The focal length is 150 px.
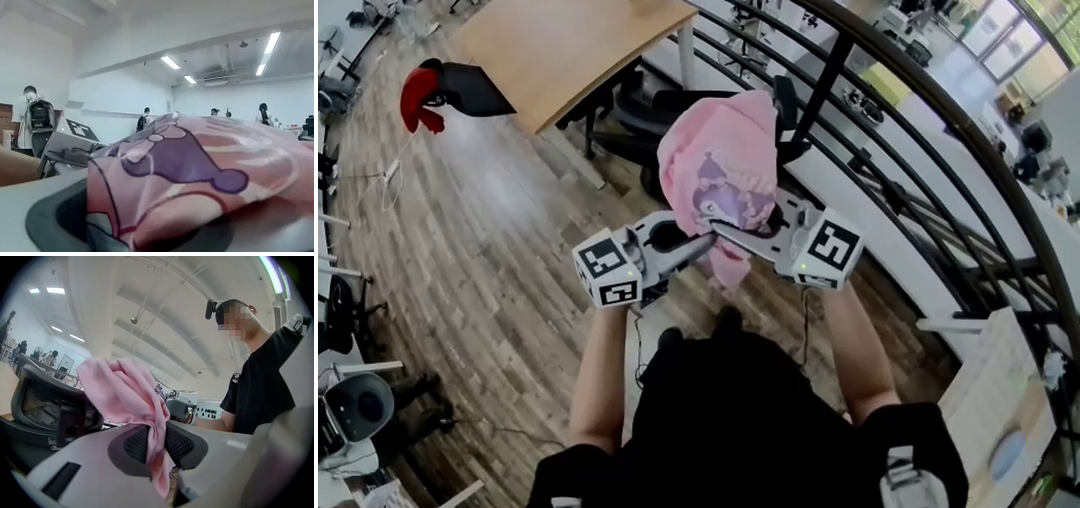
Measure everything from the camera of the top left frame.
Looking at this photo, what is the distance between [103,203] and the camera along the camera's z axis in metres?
0.077

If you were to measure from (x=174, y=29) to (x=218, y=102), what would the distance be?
3.857 meters

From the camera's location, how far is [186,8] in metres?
1.633

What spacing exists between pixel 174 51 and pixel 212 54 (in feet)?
7.950

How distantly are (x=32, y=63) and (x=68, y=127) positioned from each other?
2902 mm

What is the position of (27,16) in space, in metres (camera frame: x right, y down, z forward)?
(-2.277, -1.838, 1.664)

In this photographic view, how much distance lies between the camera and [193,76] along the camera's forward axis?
499.7 centimetres

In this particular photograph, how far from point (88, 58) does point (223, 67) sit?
4.114 m

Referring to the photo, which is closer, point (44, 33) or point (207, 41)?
point (207, 41)

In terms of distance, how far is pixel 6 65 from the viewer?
162.2 centimetres

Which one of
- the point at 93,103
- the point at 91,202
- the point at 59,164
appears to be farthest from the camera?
the point at 93,103

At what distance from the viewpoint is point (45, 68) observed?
7.281 feet

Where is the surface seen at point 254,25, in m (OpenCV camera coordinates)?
(1.153, -1.051, 1.362)

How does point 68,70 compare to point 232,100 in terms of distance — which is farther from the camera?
point 232,100

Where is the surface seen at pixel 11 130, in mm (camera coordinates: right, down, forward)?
(-2504, 222, 2012)

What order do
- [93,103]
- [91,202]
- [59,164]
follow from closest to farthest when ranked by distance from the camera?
[91,202] → [59,164] → [93,103]

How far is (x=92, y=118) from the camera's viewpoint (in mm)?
3260

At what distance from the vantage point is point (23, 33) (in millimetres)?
1712

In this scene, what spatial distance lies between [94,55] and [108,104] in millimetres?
1342

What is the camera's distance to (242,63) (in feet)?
14.080

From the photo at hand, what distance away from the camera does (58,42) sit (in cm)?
232.9

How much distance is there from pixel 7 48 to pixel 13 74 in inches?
17.64
